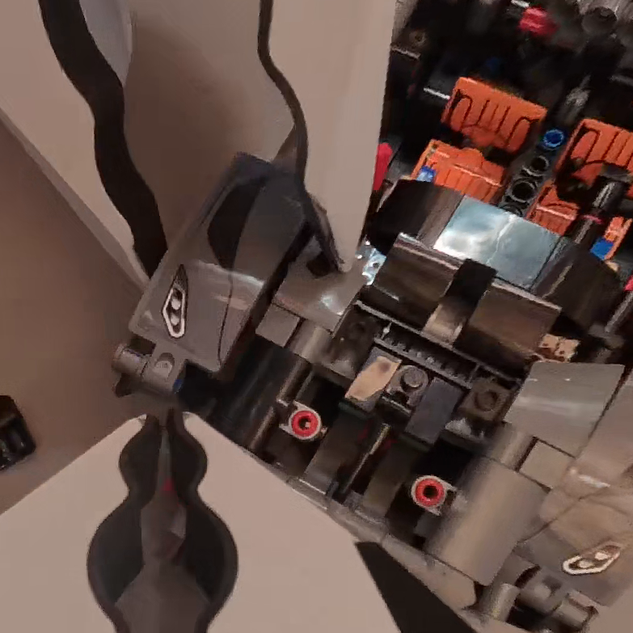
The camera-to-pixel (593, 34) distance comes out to 19 centimeters.
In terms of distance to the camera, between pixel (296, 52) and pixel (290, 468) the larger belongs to pixel (290, 468).
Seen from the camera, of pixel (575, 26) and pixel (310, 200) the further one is pixel (575, 26).
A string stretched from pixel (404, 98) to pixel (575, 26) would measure 4 centimeters.
